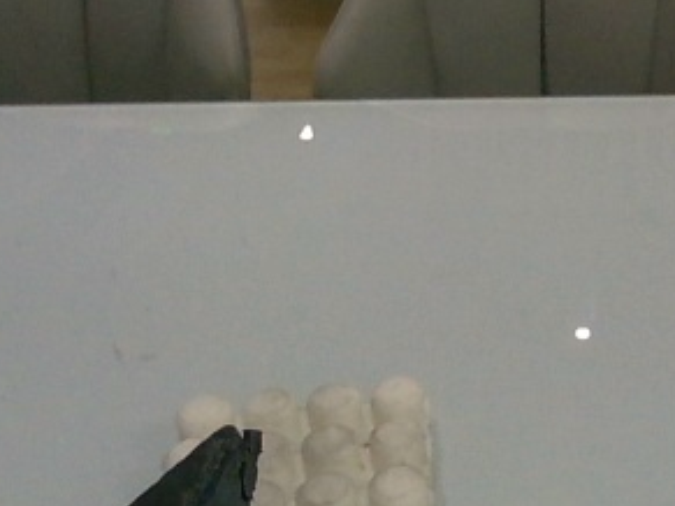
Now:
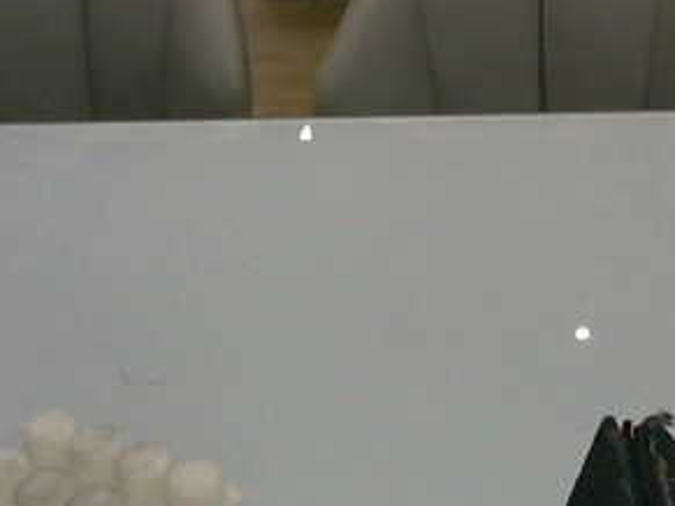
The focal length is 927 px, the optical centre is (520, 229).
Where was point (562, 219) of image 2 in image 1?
[563, 200]
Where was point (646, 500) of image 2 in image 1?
on the gripper
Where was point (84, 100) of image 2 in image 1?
[82, 85]
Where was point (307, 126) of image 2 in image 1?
[306, 110]
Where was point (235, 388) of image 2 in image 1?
[230, 364]
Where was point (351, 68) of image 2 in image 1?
[351, 52]
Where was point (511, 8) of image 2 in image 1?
out of view
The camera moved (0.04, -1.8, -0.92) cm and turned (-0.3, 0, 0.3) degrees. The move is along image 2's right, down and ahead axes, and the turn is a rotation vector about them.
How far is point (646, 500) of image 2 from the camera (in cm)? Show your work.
In image 1: it moves with the camera, so can't triangulate
Depth by eye ~ 8.4 cm
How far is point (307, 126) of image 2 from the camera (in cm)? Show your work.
In image 1: (306, 110)
Lens distortion: small
Corrected for the turn = (306, 110) rotated by (0.3, 0, -0.3) degrees = (305, 106)
Parallax in y = 106 - 126 = -20 px
Pixels from centre = 106 - 229 = -123 px
Depth = (focal length * move down - pixels from centre * move ahead) / parallax = (927 * (-1.8) - (-123) * (-0.92)) / (-20) = (-1668.6 - 113.16) / (-20) = -1781.76 / (-20) = 89.1 cm
